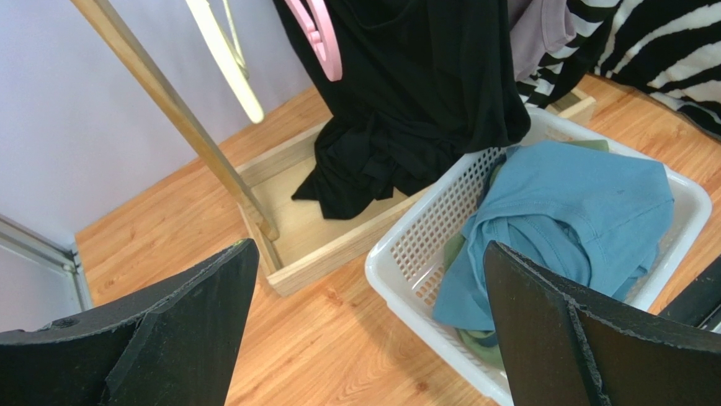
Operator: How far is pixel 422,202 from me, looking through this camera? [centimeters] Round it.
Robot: 52
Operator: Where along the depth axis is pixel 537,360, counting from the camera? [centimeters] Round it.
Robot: 10
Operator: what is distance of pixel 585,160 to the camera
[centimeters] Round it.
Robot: 46
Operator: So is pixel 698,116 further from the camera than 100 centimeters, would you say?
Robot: No.
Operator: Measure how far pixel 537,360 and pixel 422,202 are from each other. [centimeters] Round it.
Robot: 42
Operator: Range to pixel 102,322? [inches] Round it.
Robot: 3
